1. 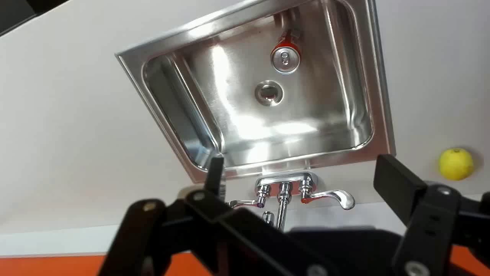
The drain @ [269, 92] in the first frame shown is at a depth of 0.651 m.
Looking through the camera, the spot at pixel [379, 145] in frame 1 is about 0.552 m away.
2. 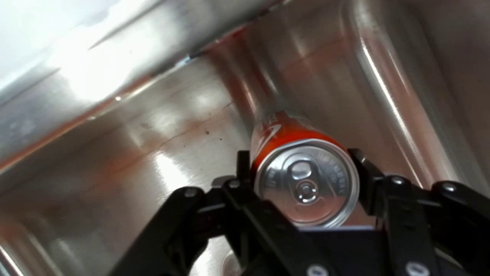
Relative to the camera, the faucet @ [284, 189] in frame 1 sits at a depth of 0.641 m.
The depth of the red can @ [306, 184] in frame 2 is 0.144 m.
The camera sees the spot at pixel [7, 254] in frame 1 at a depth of 1.043 m.
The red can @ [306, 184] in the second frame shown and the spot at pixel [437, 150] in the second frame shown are 0.132 m apart.
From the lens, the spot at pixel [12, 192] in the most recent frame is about 0.235 m away.
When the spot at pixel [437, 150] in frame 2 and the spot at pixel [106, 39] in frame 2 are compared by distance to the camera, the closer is the spot at pixel [106, 39] in frame 2.
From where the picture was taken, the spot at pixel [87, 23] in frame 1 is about 0.545 m away.
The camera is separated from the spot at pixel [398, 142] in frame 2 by 0.219 m.
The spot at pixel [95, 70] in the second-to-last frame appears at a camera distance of 0.604 m.
